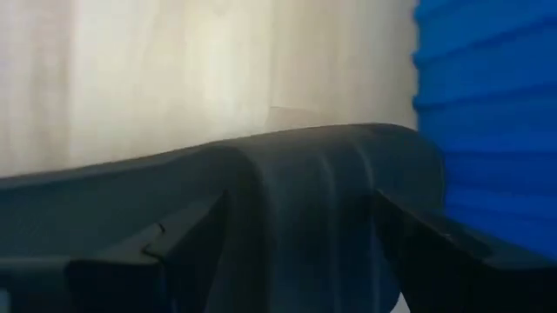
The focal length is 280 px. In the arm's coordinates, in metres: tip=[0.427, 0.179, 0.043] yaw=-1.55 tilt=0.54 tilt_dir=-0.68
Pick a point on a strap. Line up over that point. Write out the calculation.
Strap: at (331, 165)
Spot straight below the gripper: (304, 203)
Gap right in the image ≈ 0.008 m
Gap up in the image ≈ 0.014 m
Image right, in the arm's axes = (cos(yaw), sin(yaw)) = (cos(-1.55), sin(-1.55)) = (0.021, -1.000)
Image up, in the arm's axes = (-sin(yaw), cos(yaw)) = (1.000, 0.021)
Move = gap right × image right + gap up × image up = 0.008 × (0.021, -1.000) + 0.014 × (1.000, 0.021) = (0.014, -0.008) m
New position = tip + move = (0.427, 0.179) + (0.014, -0.008) = (0.441, 0.171) m
Length of the move = √(0.014² + (-0.008)²) = 0.016 m
Already lined up (within 0.02 m)? 0.016 < 0.02, so yes
